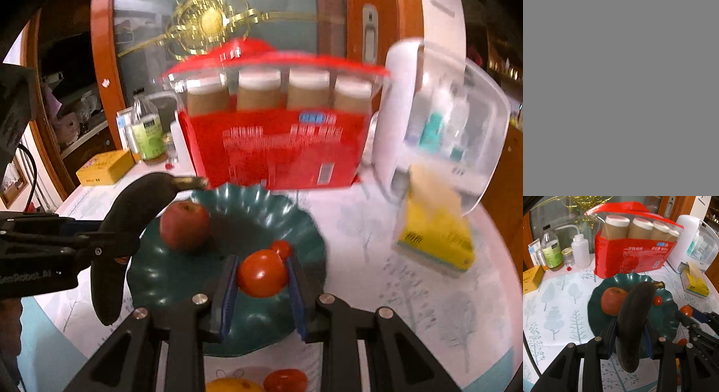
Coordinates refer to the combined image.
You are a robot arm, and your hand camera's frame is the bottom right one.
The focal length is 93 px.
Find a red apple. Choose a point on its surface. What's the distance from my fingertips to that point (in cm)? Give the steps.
Where the fingertips would meet: at (628, 322), depth ≈ 13.1 cm
Red apple: at (612, 300), depth ≈ 18.8 cm
Forward = object depth - fingertip depth = 18.8 - 13.1 = 5.7 cm
Right of the fingertips ≈ -3.2 cm
Down from the fingertips ≈ -2.9 cm
Total distance = √(forward² + right² + down²) = √(5.7² + (-3.2)² + (-2.9)²) = 7.2 cm
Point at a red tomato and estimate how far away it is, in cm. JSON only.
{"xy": [687, 310], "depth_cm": 14.8}
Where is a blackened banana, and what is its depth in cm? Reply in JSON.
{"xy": [635, 316], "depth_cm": 10.2}
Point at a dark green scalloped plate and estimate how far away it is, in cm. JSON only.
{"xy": [664, 316], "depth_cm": 24.5}
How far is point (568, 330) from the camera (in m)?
0.186
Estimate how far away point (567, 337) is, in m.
0.175
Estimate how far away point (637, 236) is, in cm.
19.3
